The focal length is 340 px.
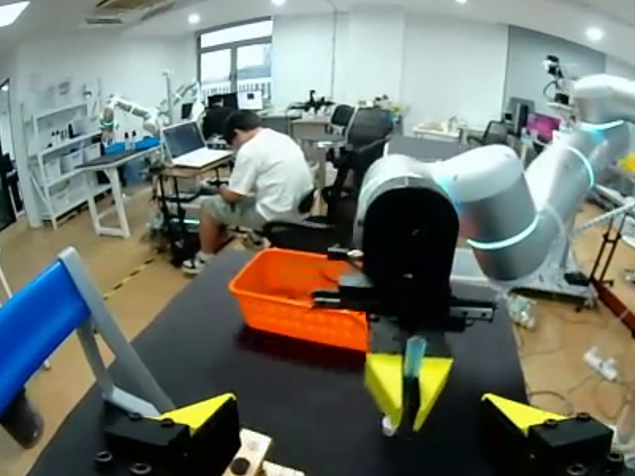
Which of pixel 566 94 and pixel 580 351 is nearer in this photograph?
pixel 580 351

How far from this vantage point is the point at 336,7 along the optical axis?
4173 mm

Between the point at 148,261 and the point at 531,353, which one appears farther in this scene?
the point at 148,261

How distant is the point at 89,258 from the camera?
2.517 metres

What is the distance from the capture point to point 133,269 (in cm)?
231.1

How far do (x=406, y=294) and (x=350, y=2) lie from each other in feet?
16.493

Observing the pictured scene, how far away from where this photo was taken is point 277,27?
15.510ft

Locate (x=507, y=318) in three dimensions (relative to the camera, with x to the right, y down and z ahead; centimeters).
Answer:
(38.0, 15.7, 58.5)

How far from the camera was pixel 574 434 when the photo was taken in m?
0.053

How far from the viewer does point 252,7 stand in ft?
13.108

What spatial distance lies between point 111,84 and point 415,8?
4.527 m

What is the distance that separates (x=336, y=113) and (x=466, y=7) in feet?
9.626

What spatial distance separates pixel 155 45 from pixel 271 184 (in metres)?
4.835

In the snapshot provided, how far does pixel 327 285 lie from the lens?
0.649m

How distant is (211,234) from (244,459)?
5.799ft

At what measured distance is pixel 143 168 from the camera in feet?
14.372

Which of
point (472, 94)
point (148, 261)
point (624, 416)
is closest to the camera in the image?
point (624, 416)

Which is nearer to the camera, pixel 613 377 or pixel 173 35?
pixel 613 377

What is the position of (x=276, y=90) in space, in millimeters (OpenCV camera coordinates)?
(-724, -2442, 5179)

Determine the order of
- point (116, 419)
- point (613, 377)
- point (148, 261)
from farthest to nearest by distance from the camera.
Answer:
point (148, 261)
point (613, 377)
point (116, 419)

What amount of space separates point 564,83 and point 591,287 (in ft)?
4.692

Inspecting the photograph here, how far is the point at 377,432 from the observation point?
0.385 m

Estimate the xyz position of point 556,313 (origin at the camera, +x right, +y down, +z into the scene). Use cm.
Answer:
(149.8, 44.7, 169.2)
